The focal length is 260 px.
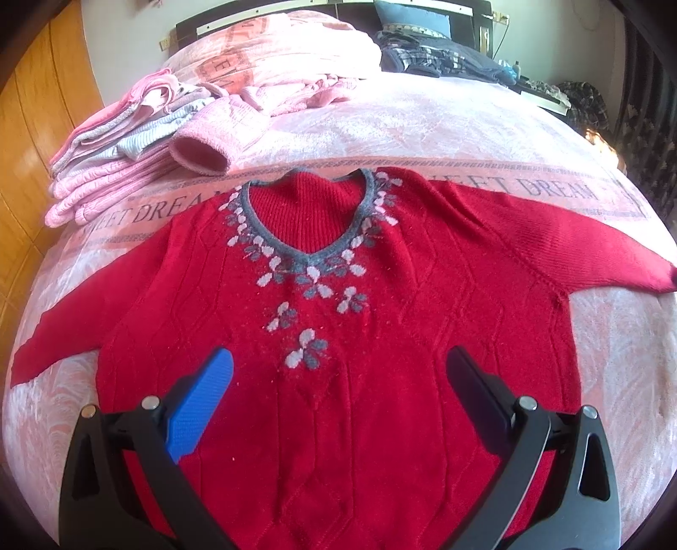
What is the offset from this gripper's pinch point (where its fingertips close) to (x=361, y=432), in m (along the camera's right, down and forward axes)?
(0.013, 0.060, 0.010)

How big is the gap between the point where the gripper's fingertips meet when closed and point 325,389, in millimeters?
47

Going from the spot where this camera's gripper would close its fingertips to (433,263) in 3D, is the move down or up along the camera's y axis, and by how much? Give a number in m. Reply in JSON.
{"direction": "up", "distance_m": 0.048}

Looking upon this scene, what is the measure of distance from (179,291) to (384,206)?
0.22 metres

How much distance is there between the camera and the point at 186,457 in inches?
5.04

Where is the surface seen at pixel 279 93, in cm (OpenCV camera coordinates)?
(-14.3, -43.7, 49.0)

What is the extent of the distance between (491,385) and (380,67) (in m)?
1.16

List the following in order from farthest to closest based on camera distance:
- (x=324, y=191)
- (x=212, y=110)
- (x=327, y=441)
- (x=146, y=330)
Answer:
(x=212, y=110)
(x=324, y=191)
(x=146, y=330)
(x=327, y=441)

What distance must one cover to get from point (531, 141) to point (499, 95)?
1.614 ft

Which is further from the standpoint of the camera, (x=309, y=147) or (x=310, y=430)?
(x=309, y=147)

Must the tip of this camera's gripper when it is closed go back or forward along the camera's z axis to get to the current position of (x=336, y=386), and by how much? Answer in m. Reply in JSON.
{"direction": "forward", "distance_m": 0.028}

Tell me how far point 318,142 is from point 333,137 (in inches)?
1.19

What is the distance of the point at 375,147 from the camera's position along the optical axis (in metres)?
0.36

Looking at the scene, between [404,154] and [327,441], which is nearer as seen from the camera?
[327,441]

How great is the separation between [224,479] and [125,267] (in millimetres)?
281

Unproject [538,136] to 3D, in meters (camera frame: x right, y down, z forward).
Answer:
(0.475, -0.342, 0.417)

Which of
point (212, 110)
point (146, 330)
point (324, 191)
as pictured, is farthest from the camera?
point (212, 110)

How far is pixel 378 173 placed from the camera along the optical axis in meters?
0.28

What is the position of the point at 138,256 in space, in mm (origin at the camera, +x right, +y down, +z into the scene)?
(-258, -28, 260)

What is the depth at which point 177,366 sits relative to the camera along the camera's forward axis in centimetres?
17.2

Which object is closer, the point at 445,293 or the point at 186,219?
the point at 445,293

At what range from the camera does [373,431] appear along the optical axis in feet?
0.46

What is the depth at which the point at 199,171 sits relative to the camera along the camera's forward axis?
1.129 ft

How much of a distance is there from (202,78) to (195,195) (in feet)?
1.54

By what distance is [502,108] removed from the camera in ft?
1.73

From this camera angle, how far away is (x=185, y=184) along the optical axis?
0.35 m

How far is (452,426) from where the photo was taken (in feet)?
0.45
